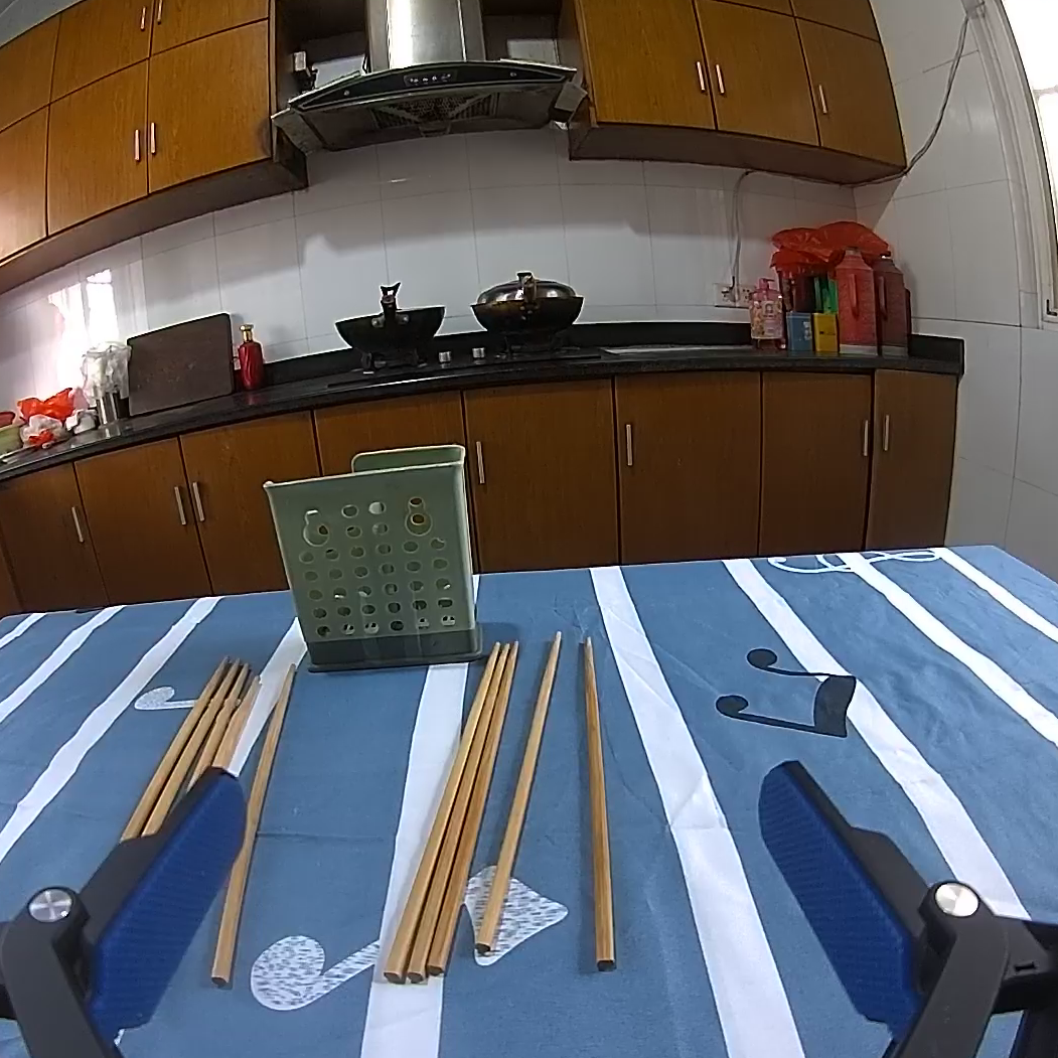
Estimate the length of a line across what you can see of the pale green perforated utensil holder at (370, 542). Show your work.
Real span ≈ 12.7 cm
Opposite edges: (285, 568), (469, 551)
Apparent span = √((469 - 285)² + (568 - 551)²) = 185 px
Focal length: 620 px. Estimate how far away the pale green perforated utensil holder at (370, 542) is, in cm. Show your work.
Depth = focal length × real span / apparent span = 620 × 12.7 / 185 = 42.6 cm
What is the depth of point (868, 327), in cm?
157.9
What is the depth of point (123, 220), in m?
1.423
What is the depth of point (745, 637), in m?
0.436
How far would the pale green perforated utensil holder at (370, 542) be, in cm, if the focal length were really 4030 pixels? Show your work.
Depth = focal length × real span / apparent span = 4030 × 12.7 / 185 = 276.7 cm
